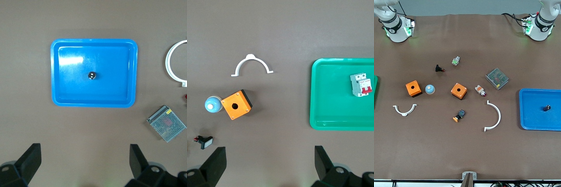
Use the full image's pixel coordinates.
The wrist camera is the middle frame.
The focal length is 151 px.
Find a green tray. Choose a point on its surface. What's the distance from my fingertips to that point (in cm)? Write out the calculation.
Where the fingertips would meet: pixel (270, 149), depth ≈ 16.4 cm
Green tray: pixel (316, 101), depth ≈ 57.1 cm
Ahead = object depth - fingertip depth = 57.1 - 16.4 = 40.7 cm
Right of the fingertips ≈ 14.8 cm
Down from the fingertips ≈ -3.2 cm
Total distance = √(ahead² + right² + down²) = √(40.7² + 14.8² + (-3.2)²) = 43.4 cm
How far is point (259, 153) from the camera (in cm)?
62.1
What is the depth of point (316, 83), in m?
0.558
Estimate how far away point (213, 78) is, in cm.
56.4
